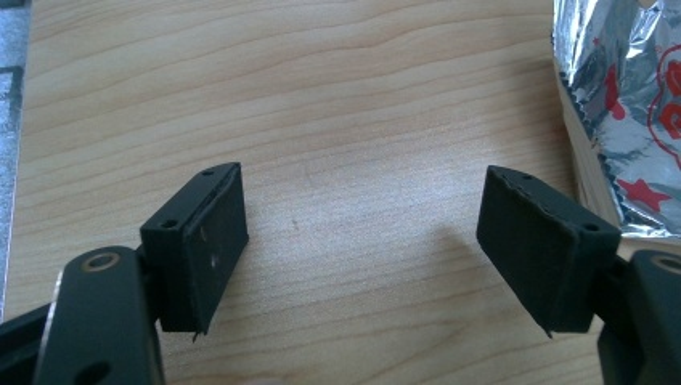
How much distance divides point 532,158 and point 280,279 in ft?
0.325

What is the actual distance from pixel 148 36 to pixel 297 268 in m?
0.110

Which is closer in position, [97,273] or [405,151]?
[97,273]

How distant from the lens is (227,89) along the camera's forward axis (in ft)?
0.423

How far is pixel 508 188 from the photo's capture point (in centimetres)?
8.0

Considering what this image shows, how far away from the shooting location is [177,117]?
12.2cm

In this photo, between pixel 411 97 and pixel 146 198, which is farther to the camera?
pixel 411 97

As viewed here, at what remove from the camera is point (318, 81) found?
0.438ft

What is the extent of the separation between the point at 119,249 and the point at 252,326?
43 millimetres

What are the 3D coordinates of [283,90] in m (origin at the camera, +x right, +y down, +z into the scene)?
(-0.021, -0.038, 0.130)

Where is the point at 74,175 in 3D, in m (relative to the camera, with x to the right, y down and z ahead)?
(-0.085, -0.006, 0.111)

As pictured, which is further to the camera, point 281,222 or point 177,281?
point 281,222

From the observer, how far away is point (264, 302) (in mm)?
100

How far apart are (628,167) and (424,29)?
94 mm

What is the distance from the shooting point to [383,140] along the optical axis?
12.5 cm

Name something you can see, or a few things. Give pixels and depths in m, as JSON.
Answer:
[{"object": "wrapper", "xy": [622, 97], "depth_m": 0.129}]

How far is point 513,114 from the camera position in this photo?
0.135 metres

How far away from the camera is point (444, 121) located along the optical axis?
13.0 cm
